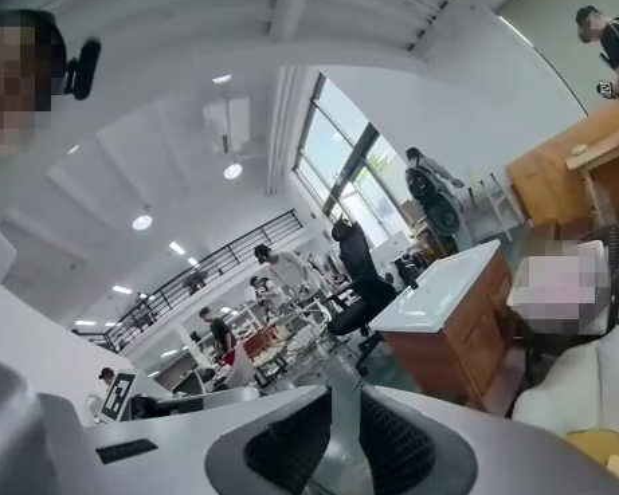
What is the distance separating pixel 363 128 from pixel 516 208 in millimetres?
3399

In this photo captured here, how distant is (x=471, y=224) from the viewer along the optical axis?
7.988ft

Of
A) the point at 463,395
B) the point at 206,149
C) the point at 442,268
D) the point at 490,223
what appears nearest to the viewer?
the point at 463,395

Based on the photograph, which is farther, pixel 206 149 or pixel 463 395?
pixel 206 149

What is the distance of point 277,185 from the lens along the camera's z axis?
299.55 inches

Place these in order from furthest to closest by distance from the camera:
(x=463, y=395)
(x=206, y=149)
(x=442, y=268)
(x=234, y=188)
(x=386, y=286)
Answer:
(x=234, y=188)
(x=206, y=149)
(x=386, y=286)
(x=442, y=268)
(x=463, y=395)

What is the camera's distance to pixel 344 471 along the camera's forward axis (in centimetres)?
68.5

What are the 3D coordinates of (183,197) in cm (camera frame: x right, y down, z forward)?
(-432.2, -180.7, 665.9)

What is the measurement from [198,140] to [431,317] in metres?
6.48

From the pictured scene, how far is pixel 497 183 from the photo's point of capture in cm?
188.9

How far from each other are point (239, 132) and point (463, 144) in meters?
5.36

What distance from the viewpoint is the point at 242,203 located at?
7.29 m

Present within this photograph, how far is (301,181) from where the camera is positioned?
7.23 metres

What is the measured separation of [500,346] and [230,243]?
726.1cm

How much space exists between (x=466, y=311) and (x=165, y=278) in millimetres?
8057

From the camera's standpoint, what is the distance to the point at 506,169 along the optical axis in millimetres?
1852

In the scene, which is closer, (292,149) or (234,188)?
(292,149)

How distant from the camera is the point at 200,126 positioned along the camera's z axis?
15.761 feet

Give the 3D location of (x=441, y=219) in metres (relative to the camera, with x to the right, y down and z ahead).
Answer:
(1.456, -0.373, 2.004)

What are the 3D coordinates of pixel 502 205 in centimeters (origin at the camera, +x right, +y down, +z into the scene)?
(245.6, -68.2, 195.6)

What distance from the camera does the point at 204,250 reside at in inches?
262.47

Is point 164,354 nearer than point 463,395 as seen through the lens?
No

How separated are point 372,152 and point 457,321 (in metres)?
4.53
